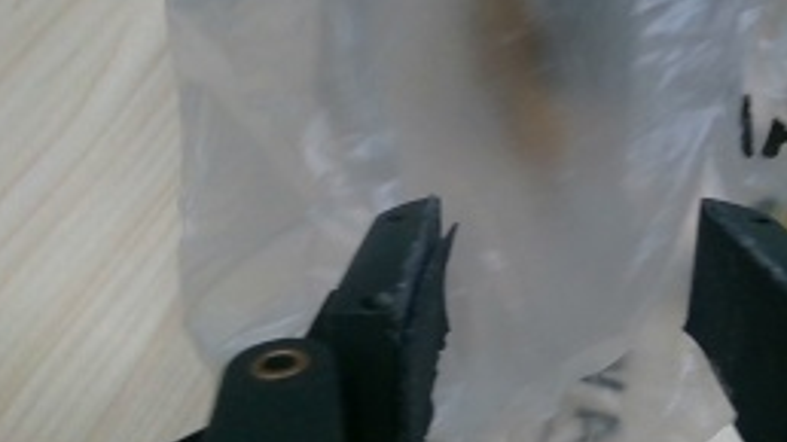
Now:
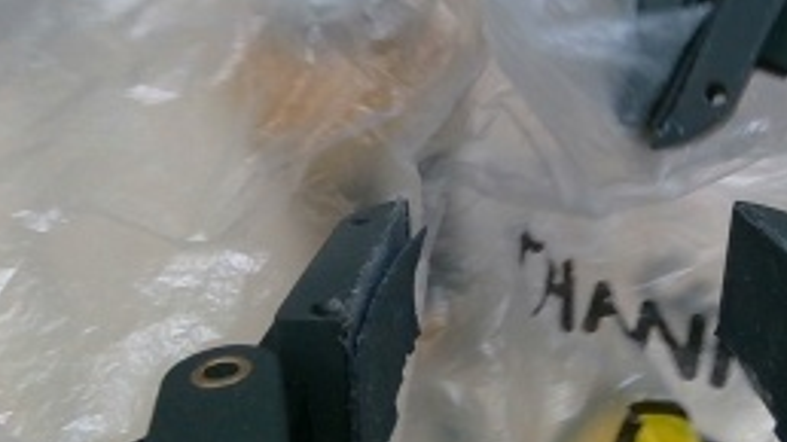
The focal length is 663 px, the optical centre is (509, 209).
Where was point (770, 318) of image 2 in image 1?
on the gripper
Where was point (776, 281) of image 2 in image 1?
on the gripper
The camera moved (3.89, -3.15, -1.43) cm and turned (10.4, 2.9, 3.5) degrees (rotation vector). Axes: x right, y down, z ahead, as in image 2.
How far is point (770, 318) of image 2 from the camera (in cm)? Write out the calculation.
Same point in image 1: it moves with the camera, so can't triangulate
Depth: about 9.0 cm
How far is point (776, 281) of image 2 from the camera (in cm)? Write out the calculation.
Same point in image 1: it moves with the camera, so can't triangulate
Depth: about 8.9 cm
